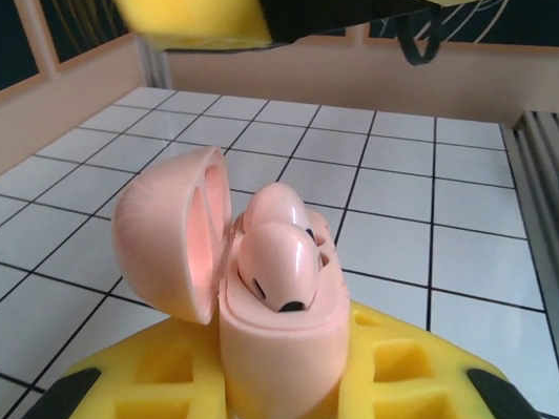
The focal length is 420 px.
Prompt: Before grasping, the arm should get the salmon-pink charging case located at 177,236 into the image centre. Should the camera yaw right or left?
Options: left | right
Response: left

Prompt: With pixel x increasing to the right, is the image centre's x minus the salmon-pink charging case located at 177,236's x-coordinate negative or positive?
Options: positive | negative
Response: positive

